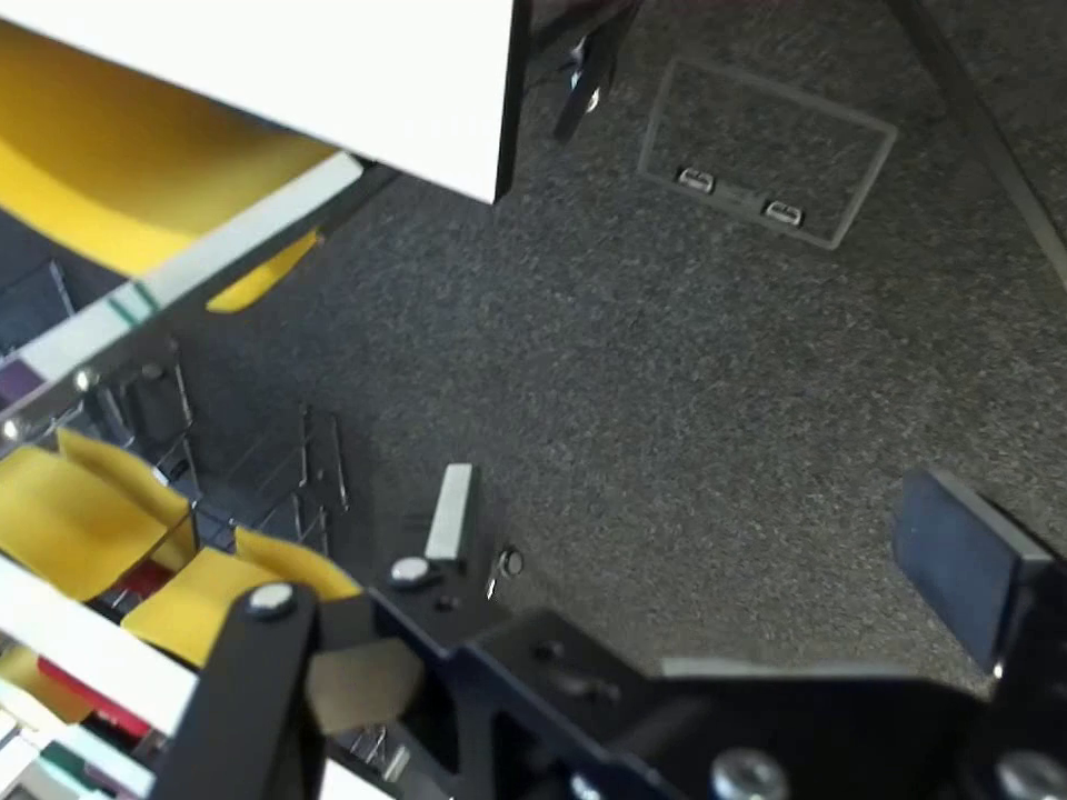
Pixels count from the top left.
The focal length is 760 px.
Planning a pinch grasp: is the hatch narrower than the 49 centimetres finger gap? Write 1 for yes and 0 for no.
=> 1
Measure the hatch for me, longest side. Use cm. Roughly is fine.
=> 35
What's the distance from my viewpoint to the hatch, in cm? Roughly is fine.
=> 116
